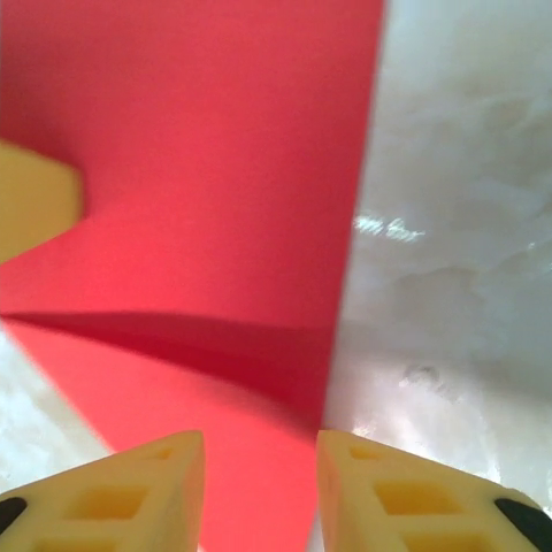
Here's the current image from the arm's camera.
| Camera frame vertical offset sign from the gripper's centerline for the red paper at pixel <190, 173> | up |
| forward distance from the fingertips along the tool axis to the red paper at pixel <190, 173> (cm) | 6 |
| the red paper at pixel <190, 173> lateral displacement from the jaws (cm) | left: 2 |
